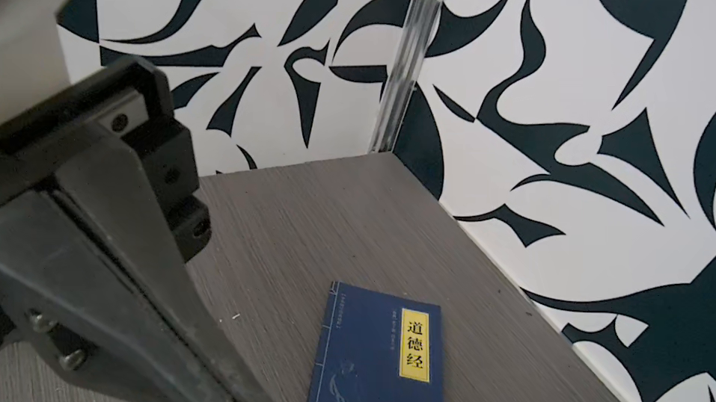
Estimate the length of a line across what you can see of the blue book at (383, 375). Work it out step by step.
True size ≈ 13.0 cm
Opposite edges: (315, 359), (442, 390)
Size in the image = √((442 − 315)² + (390 − 359)²) = 131 px
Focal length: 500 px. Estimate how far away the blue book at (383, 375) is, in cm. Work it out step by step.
Distance from the camera = focal length × true size ÷ size in the image = 500 × 13.0 ÷ 131 = 49.6 cm
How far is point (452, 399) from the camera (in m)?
0.52
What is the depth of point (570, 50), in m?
0.59
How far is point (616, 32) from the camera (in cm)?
54.3
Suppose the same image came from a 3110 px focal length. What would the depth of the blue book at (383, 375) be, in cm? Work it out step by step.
Distance from the camera = focal length × true size ÷ size in the image = 3110 × 13.0 ÷ 131 = 308.6 cm
